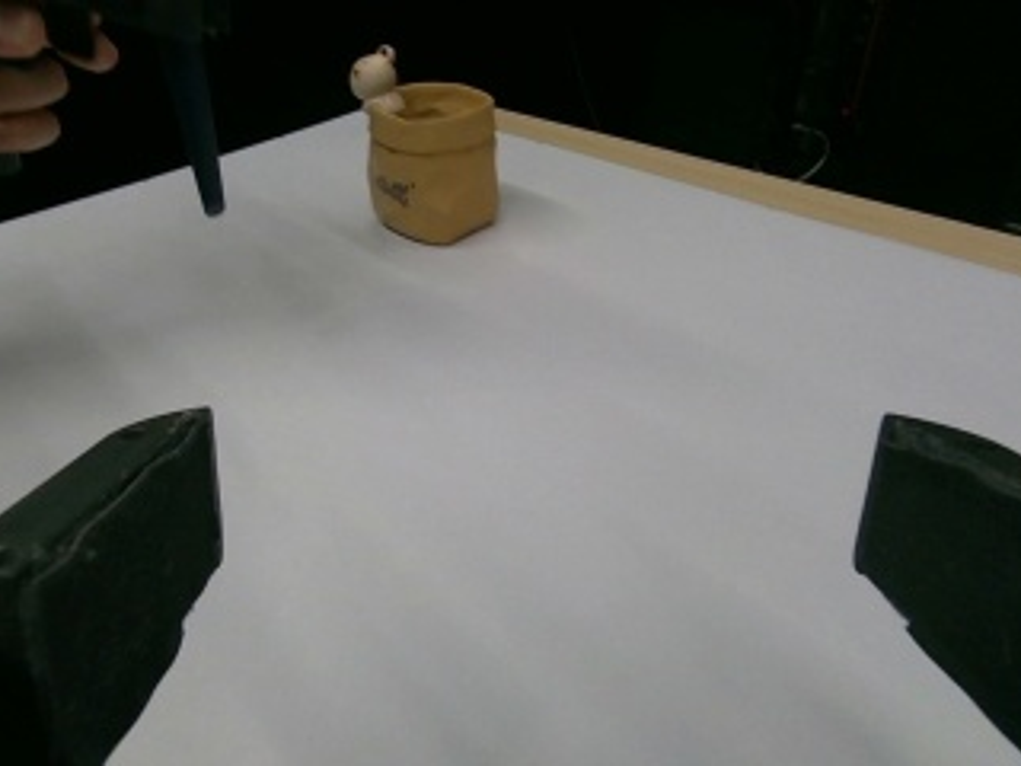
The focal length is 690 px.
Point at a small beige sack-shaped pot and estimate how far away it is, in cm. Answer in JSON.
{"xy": [432, 142], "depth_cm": 38.8}
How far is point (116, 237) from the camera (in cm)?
47.2
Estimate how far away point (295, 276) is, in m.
0.409
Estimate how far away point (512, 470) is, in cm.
26.9
